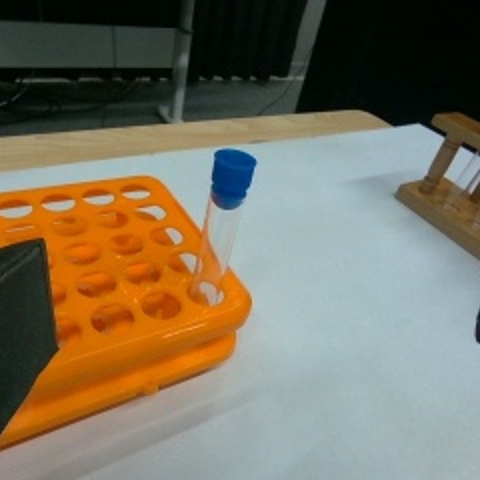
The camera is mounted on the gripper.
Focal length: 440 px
Sliding the blue cap seen at [235, 165] over to the orange rack seen at [143, 337] would move it in the image in this vertical direction: down.
Judged by distance to the camera, the wooden stand seen at [423, 195] versus the orange rack seen at [143, 337] is farther.
The orange rack seen at [143, 337] is the target; the vertical direction the wooden stand seen at [423, 195] needs to travel in the image is down.
With the orange rack seen at [143, 337] as the reference, the wooden stand seen at [423, 195] lies to the right in the picture.
If the robot picked up the blue cap seen at [235, 165], it would carry it to the orange rack seen at [143, 337] by moving it to the left in the frame.
Judged by distance to the camera, the wooden stand seen at [423, 195] versus the blue cap seen at [235, 165] is farther.
